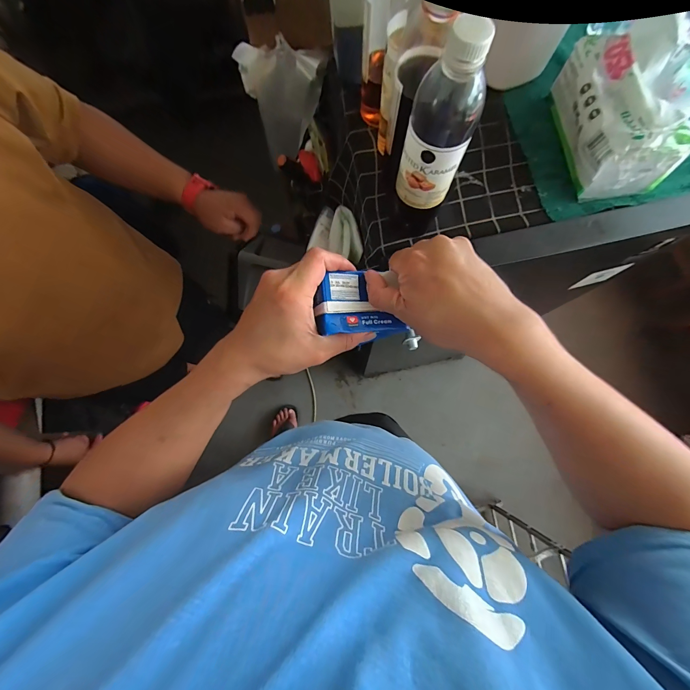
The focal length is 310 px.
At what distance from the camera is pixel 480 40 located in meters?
0.23

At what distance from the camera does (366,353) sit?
4.996 ft

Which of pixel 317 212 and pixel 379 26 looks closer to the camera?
pixel 379 26

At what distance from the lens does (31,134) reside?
1.345 feet

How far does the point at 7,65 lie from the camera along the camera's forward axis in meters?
0.39

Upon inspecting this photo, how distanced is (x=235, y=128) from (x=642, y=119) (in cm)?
220.9

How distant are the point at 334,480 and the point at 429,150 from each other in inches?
13.16

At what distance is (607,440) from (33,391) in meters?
0.83

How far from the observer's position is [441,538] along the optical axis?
0.24m

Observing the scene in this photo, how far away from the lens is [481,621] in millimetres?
180

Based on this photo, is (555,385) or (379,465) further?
(379,465)

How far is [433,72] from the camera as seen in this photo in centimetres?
27.0

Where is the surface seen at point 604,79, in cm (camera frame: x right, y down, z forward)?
(34.1, -34.9, 41.2)

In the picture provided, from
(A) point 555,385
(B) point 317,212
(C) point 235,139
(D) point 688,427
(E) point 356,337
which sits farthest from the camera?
(C) point 235,139

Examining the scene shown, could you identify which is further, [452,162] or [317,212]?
[317,212]

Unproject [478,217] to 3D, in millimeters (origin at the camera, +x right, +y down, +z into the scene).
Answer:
(196, -188, 462)

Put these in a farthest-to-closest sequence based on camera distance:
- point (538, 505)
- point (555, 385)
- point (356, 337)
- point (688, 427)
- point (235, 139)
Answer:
point (235, 139)
point (688, 427)
point (538, 505)
point (356, 337)
point (555, 385)

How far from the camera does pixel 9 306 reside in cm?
45.0

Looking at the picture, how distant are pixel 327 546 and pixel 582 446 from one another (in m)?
0.22

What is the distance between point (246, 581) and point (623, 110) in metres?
0.64

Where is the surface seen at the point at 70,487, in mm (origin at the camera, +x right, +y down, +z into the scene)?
(-265, 137, 303)

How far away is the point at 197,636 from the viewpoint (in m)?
0.16

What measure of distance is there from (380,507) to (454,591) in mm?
110
